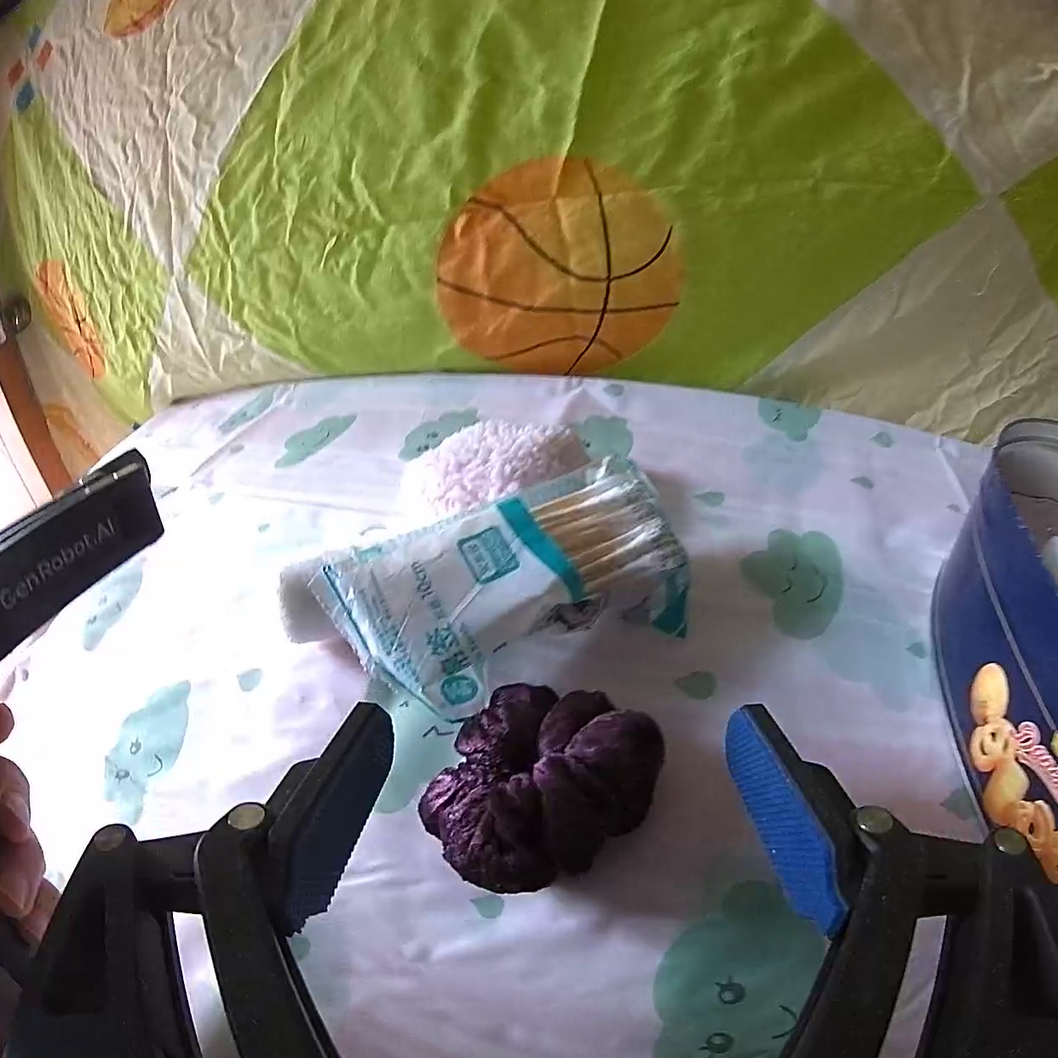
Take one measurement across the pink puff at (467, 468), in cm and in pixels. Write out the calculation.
Physical size ≈ 8.3 cm
Opposite edges: (400, 495), (571, 428)
Size in the image = √((571 - 400)² + (495 - 428)²) = 184 px
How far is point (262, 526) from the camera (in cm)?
24.9
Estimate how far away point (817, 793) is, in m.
0.078
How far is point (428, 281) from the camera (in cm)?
28.3
